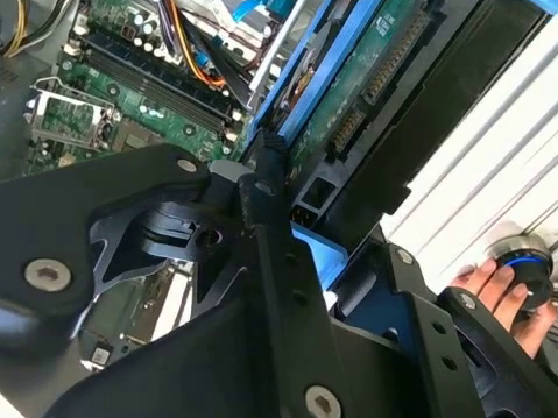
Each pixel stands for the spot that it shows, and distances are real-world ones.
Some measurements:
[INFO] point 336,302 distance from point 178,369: 7 centimeters
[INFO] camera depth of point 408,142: 12 centimeters
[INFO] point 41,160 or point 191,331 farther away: point 41,160
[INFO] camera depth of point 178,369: 7 centimeters
